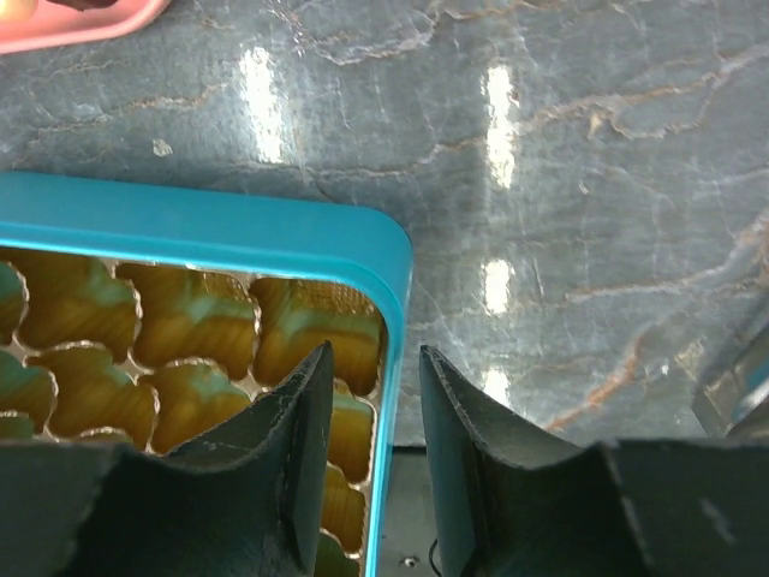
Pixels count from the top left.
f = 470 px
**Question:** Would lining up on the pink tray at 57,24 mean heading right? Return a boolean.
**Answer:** False

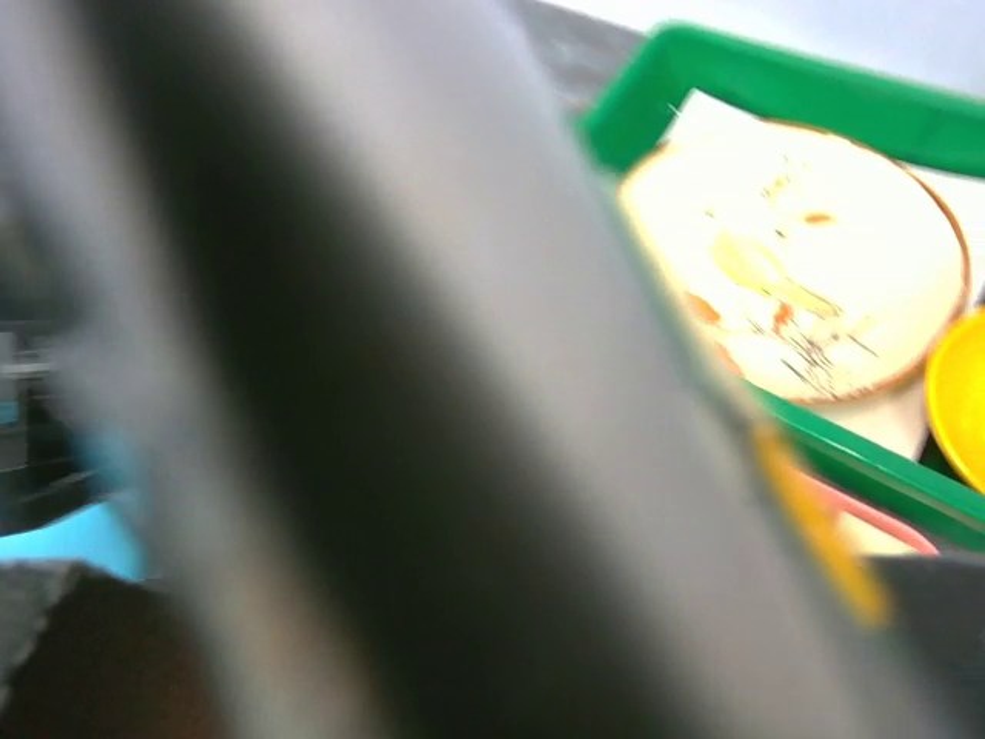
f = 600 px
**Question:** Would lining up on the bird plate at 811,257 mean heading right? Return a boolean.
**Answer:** True

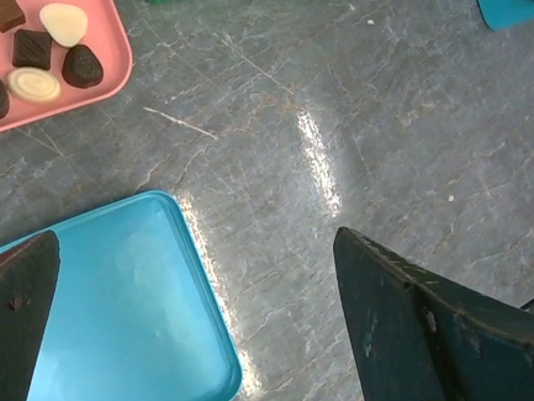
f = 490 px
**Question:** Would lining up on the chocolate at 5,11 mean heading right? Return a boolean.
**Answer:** False

